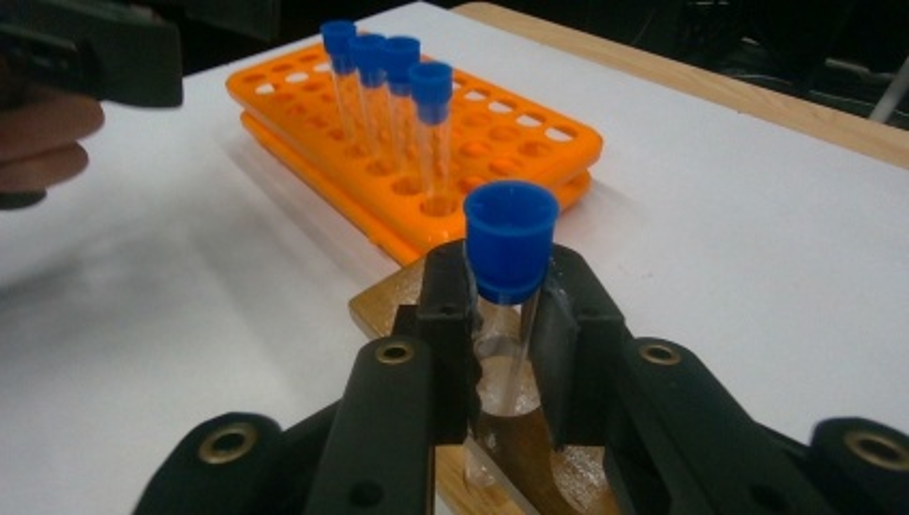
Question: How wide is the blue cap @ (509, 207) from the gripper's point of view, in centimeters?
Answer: 1.3 cm

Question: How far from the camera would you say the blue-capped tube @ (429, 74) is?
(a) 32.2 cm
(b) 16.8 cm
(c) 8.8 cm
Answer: b

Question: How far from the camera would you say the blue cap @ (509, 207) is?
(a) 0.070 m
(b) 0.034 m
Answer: a

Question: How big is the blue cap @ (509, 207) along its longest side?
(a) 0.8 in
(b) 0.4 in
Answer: a

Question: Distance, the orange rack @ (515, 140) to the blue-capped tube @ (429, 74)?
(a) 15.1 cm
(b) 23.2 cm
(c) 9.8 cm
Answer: c

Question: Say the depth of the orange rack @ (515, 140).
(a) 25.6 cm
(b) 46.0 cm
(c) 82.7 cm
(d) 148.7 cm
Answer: a

